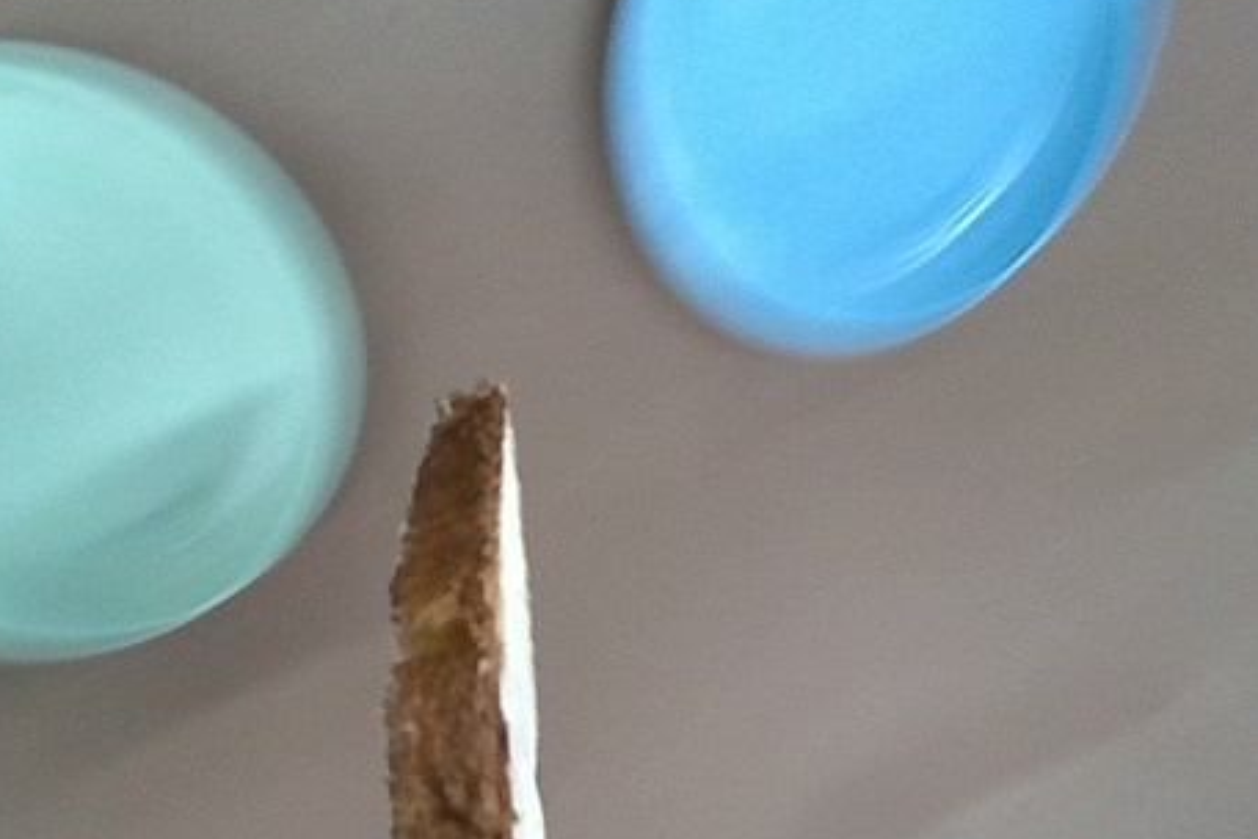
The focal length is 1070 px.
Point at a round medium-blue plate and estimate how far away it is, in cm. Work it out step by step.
Position in the image: (889, 92)
Endpoints: (605, 113), (1135, 113)
Apparent size = 1135 − 605 = 530 px
Real size ≈ 20.3 cm
Depth = focal length × real size ÷ apparent size = 1070 × 20.3 ÷ 530 = 41.0 cm
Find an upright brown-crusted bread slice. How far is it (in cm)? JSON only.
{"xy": [464, 727], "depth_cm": 11.8}
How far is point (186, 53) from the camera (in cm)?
33.5
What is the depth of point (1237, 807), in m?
0.664
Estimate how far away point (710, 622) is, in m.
0.492
